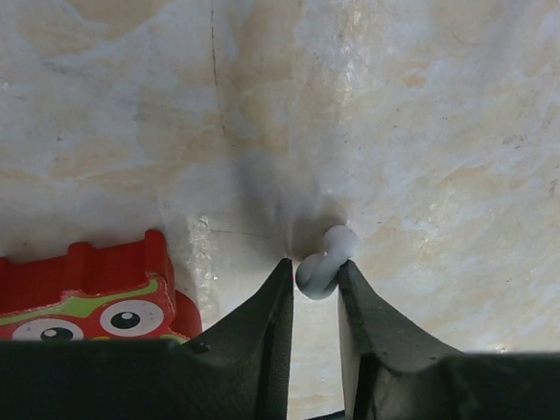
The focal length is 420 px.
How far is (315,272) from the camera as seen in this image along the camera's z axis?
0.141 metres

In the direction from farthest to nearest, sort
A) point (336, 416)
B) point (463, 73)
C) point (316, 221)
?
point (336, 416)
point (316, 221)
point (463, 73)

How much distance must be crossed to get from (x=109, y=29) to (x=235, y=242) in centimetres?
7.3

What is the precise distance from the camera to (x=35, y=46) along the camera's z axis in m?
0.092

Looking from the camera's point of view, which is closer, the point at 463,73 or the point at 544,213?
the point at 463,73

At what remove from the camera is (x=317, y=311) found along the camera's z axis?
180 millimetres

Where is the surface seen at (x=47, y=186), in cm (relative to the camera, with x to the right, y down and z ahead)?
(-6.1, -0.6, 11.4)

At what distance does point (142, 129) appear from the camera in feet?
0.359

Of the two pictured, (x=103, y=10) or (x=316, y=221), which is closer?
(x=103, y=10)

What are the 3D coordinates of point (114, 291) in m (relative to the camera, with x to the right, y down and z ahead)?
(-0.046, 0.023, 0.118)

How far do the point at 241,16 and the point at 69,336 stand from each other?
10.1 cm

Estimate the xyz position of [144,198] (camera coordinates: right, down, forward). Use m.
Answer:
(-0.039, -0.003, 0.123)

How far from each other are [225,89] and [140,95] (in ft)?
0.067

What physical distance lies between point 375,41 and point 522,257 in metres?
0.143

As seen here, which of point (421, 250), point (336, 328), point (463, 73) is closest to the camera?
point (463, 73)

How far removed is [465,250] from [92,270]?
0.146 meters

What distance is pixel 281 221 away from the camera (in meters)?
0.140

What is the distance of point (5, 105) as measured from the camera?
99mm

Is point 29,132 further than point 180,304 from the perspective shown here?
No

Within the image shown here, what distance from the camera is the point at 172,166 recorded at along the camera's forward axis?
118mm

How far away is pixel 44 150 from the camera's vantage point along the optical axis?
10.7cm

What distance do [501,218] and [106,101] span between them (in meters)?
0.152

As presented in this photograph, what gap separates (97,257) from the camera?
0.126m
